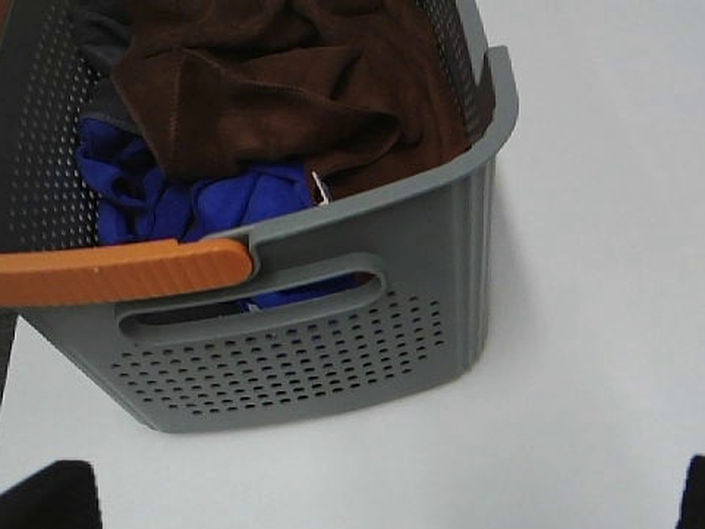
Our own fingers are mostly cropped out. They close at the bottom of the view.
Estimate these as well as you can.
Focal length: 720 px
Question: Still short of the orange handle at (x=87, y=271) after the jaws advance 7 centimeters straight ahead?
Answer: Yep

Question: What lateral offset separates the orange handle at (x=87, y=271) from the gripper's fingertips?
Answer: 11.5 centimeters to the left

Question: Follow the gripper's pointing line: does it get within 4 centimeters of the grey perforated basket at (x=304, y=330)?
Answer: Nope

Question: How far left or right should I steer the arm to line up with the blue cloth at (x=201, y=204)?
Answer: 11.5 centimeters to the left

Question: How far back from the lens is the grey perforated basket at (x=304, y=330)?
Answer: Roughly 35.2 centimeters

